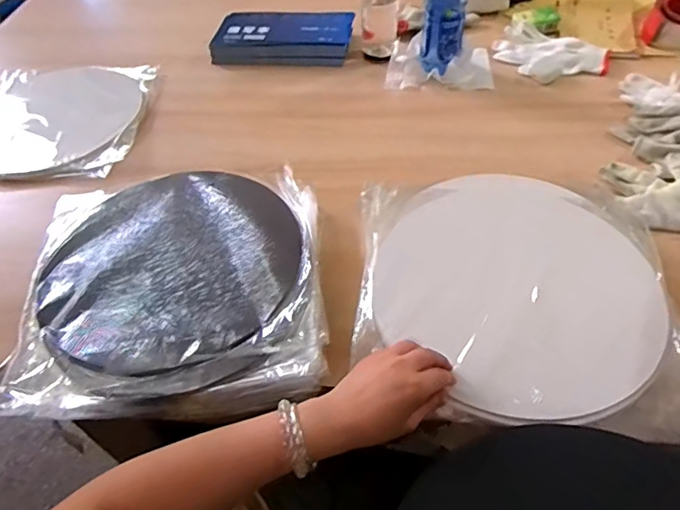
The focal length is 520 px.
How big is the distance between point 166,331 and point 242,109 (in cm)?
49.5

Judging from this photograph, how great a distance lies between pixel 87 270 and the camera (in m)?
0.591

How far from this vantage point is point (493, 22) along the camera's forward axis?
3.363ft

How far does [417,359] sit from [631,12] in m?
0.895

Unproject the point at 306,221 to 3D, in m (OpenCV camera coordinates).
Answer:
(-0.041, -0.042, 0.638)

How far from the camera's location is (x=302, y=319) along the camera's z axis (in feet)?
1.778

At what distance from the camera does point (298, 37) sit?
97.0 cm

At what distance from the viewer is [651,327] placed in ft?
1.684

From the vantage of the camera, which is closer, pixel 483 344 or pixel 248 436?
pixel 248 436

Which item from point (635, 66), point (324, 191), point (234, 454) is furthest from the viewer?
point (635, 66)

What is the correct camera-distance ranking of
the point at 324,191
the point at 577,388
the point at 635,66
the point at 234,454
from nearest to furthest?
the point at 234,454 → the point at 577,388 → the point at 324,191 → the point at 635,66

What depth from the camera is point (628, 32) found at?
3.105 feet

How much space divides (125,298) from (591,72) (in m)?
0.816

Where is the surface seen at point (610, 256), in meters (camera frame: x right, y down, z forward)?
(0.291, 0.001, 0.561)

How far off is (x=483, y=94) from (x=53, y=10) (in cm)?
98.9

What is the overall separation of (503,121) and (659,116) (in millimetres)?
223

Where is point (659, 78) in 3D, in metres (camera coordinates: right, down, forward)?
(0.521, -0.288, 0.849)

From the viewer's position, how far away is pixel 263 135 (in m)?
0.859

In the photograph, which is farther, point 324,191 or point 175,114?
point 175,114

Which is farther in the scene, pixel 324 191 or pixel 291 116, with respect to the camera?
pixel 291 116

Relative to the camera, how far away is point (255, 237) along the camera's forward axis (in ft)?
2.005

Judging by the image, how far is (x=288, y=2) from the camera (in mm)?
1226

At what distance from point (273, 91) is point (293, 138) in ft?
0.424
